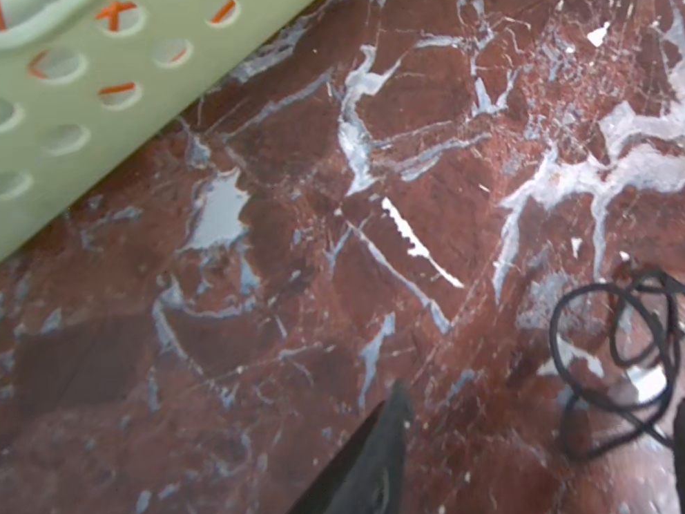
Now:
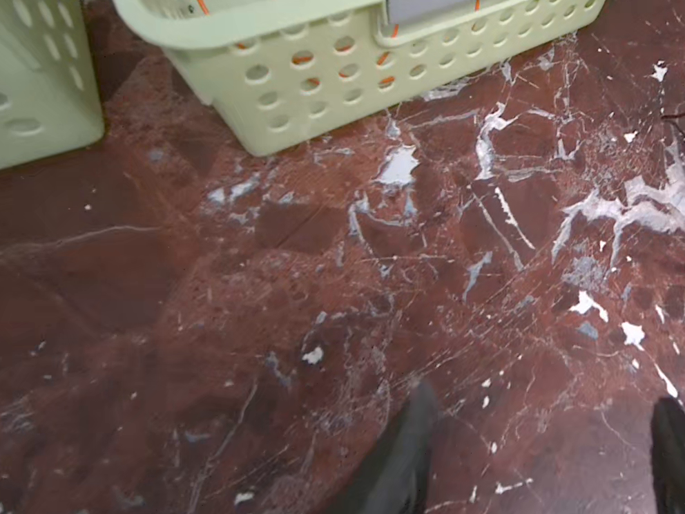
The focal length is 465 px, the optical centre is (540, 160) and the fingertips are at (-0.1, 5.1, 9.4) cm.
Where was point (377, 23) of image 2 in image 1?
out of view
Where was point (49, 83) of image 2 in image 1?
out of view
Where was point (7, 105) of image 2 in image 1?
out of view
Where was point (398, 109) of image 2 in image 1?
[200, 111]
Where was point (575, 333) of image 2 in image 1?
[552, 410]
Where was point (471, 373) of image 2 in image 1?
out of view
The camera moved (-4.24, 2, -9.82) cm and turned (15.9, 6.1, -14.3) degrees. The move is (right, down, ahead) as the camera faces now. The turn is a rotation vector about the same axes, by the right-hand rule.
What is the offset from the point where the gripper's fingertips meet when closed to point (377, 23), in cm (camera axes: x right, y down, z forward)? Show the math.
Match in image 1: out of view, so can't triangulate
Estimated depth: about 16.4 cm
Right of the camera: about -5.8 cm
Down from the camera: about -4.5 cm
Offset = (right, down, depth) - fingertips = (-5.8, -4.5, 16.4) - (-0.1, 5.1, 9.4) = (-5.7, -9.6, 7.0) cm
Between the fingers? no
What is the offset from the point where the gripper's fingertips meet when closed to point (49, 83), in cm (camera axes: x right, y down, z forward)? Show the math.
Match in image 1: out of view, so can't triangulate
Estimated depth: about 15.4 cm
Right of the camera: about -16.3 cm
Down from the camera: about -2.4 cm
Offset = (right, down, depth) - fingertips = (-16.3, -2.4, 15.4) - (-0.1, 5.1, 9.4) = (-16.2, -7.5, 6.0) cm
Between the fingers? no
